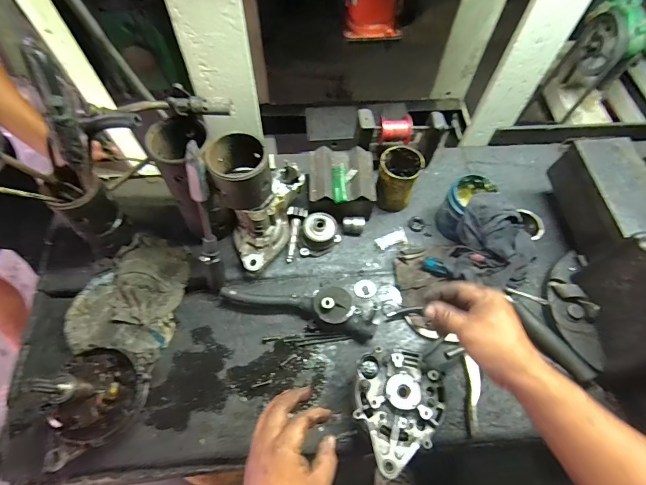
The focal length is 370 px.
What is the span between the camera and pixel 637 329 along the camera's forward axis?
533 millimetres

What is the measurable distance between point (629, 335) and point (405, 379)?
347 millimetres

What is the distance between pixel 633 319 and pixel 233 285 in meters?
0.632

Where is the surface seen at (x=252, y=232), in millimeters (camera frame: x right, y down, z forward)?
(-125, -17, 659)

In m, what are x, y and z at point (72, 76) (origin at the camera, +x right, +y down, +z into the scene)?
(-0.361, -0.240, 0.536)

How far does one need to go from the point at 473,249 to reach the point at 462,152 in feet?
0.934

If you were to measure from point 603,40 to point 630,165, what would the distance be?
1.274 feet

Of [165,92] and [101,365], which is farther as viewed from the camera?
[165,92]

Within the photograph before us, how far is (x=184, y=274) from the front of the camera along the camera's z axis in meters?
0.686

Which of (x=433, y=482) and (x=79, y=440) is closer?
(x=79, y=440)

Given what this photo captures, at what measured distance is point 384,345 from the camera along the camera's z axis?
631 mm

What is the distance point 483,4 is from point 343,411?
1014 mm

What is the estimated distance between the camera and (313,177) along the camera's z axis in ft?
2.237

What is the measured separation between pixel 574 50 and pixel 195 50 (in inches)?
35.09

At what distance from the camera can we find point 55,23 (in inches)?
19.37

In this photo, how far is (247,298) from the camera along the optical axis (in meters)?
0.634

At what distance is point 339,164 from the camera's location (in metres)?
0.685

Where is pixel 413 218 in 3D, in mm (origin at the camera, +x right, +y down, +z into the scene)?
(181, -48, 744)

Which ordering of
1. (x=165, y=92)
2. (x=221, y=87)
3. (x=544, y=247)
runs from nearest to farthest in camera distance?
(x=544, y=247) → (x=221, y=87) → (x=165, y=92)

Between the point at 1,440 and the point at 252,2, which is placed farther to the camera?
the point at 252,2

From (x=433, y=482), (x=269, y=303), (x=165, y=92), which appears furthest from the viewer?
(x=165, y=92)

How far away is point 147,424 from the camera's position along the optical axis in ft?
1.902

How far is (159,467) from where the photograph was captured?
569 millimetres
